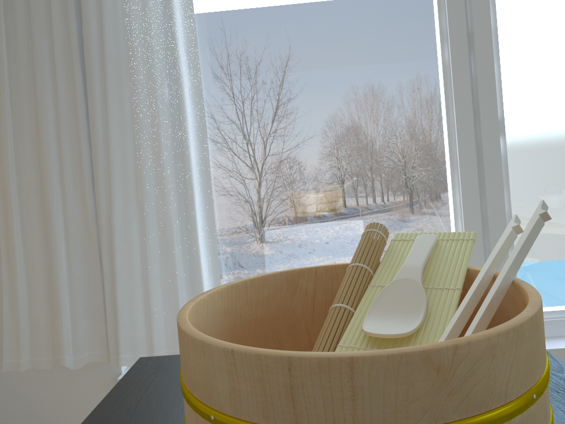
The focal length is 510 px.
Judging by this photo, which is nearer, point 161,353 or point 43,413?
point 161,353

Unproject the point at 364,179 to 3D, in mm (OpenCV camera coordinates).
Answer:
(308, -123, 1910)

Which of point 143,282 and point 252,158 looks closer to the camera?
point 143,282

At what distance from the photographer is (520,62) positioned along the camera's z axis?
1.85 metres

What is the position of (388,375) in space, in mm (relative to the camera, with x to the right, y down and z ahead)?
(77, 119, 382)

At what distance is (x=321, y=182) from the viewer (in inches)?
75.6

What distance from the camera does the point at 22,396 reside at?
1.94 meters

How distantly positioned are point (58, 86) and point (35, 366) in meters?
0.98

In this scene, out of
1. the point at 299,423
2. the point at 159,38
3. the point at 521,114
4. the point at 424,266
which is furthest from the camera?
the point at 521,114

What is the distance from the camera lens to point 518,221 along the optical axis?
26.9 inches

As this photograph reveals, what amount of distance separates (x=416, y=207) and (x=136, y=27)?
3.89 ft

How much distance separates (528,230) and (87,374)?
68.9 inches

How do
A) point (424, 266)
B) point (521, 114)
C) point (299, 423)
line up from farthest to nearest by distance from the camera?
point (521, 114), point (424, 266), point (299, 423)

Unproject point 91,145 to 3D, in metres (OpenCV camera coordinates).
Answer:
(-0.65, -0.23, 1.76)

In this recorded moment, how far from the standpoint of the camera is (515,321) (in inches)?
16.8

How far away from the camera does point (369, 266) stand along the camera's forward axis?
69 centimetres

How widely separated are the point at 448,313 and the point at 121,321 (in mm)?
1398

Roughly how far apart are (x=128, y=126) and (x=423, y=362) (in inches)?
61.5

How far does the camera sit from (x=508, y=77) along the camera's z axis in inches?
73.1

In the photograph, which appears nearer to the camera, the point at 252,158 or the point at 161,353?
the point at 161,353

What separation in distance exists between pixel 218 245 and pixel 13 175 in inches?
30.0

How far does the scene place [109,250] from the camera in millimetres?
1764

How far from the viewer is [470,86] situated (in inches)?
72.2
